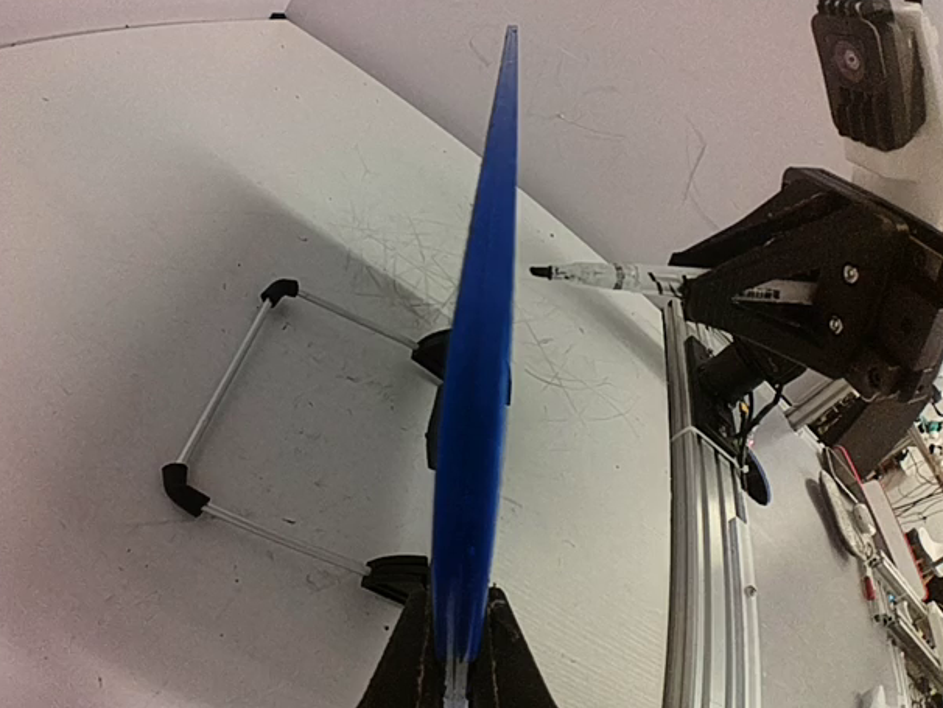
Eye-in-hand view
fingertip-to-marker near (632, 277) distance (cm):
11.6
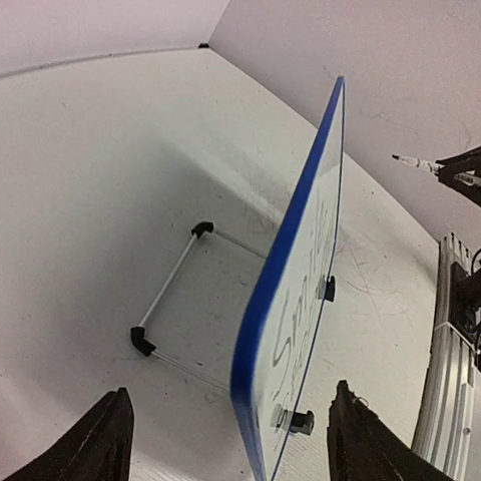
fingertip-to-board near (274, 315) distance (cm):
3.1
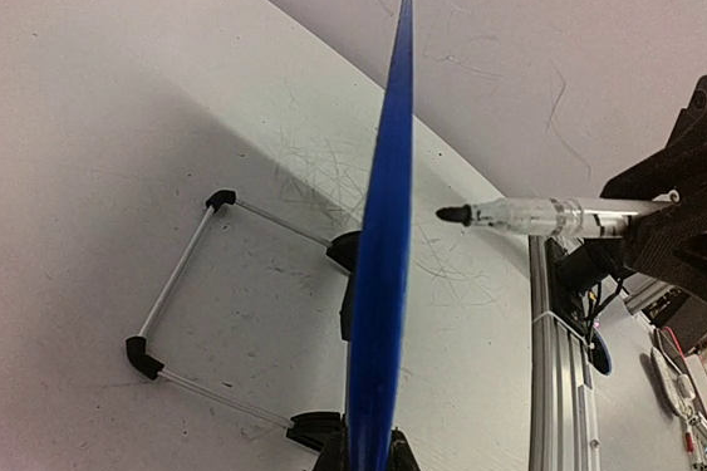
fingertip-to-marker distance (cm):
7.3
